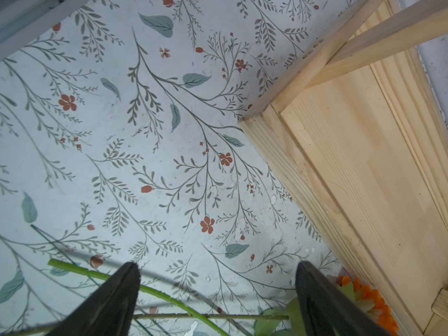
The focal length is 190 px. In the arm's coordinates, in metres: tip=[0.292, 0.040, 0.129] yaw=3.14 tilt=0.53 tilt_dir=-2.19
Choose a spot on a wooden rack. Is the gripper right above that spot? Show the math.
Wooden rack: at (346, 129)
Going straight down, the gripper lands at: (186, 207)
Offset right in the picture: about 0.230 m
Offset up in the picture: about 0.089 m
Picture right, in the arm's axes = (cos(yaw), sin(yaw)) = (cos(3.14), sin(3.14)) = (-1.000, 0.002)
Picture up, in the arm's axes = (-sin(yaw), cos(yaw)) = (-0.002, -1.000)
Move = offset right * picture right + offset up * picture up = 0.230 * (-1.000, 0.002) + 0.089 * (-0.002, -1.000) = (-0.230, -0.089) m
Target = tip + move = (0.292, 0.040) + (-0.230, -0.089) = (0.062, -0.049) m
Distance to move = sqrt((-0.230)^2 + (-0.089)^2) = 0.247 m
Lined up (within 0.02 m)? 0.247 >= 0.02, so no
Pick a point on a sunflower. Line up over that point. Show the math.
Sunflower: at (366, 298)
Going straight down, the gripper lands at: (186, 207)
Offset right in the picture: about 0.235 m
Offset up in the picture: about -0.128 m
Picture right, in the arm's axes = (cos(yaw), sin(yaw)) = (cos(3.14), sin(3.14)) = (-1.000, 0.002)
Picture up, in the arm's axes = (-sin(yaw), cos(yaw)) = (-0.002, -1.000)
Move = offset right * picture right + offset up * picture up = 0.235 * (-1.000, 0.002) + (-0.128) * (-0.002, -1.000) = (-0.235, 0.128) m
Target = tip + move = (0.292, 0.040) + (-0.235, 0.128) = (0.057, 0.168) m
Distance to move = sqrt((-0.235)^2 + 0.128^2) = 0.268 m
Lined up already (within 0.02 m)? 0.268 >= 0.02, so no
